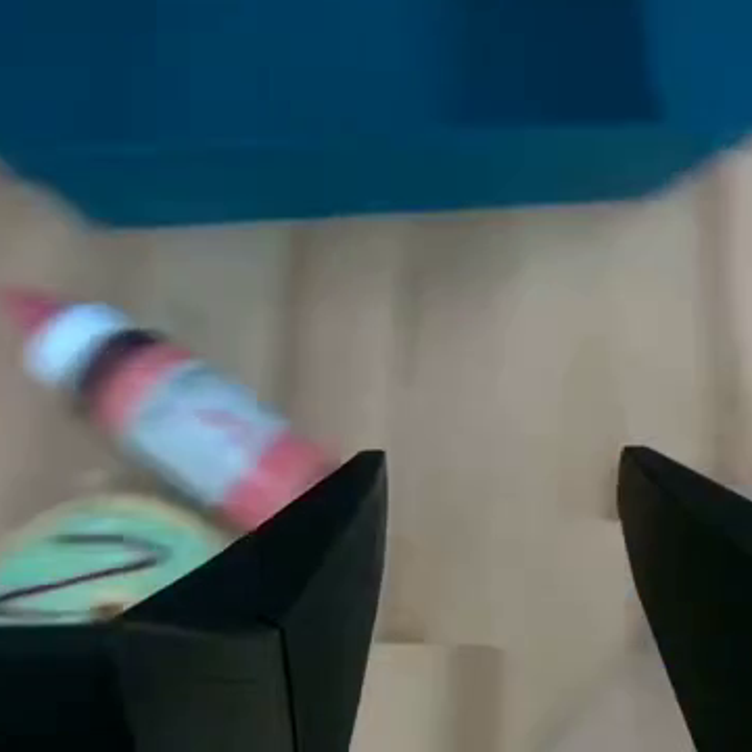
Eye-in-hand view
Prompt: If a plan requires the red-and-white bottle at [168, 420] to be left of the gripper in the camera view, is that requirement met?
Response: yes

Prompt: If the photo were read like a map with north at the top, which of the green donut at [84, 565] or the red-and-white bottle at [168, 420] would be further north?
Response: the red-and-white bottle

